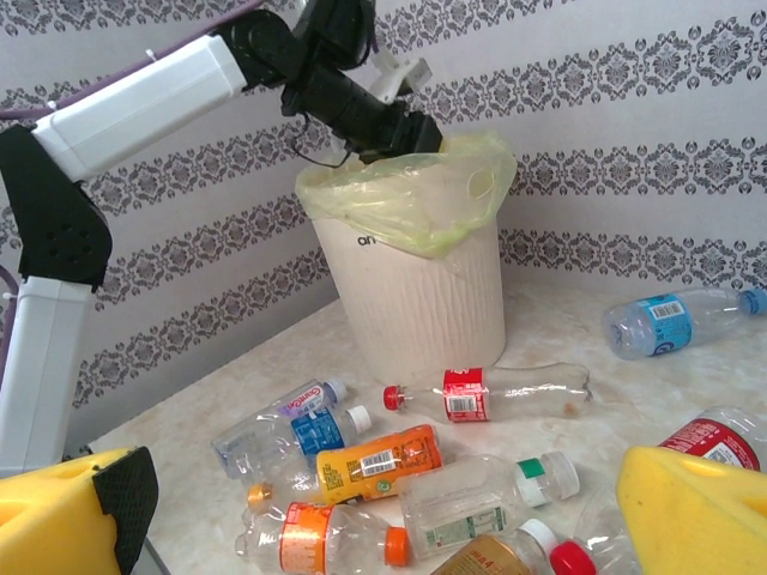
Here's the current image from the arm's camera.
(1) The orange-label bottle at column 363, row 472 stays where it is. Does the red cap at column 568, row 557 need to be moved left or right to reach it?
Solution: left
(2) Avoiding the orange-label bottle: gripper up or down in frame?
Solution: up
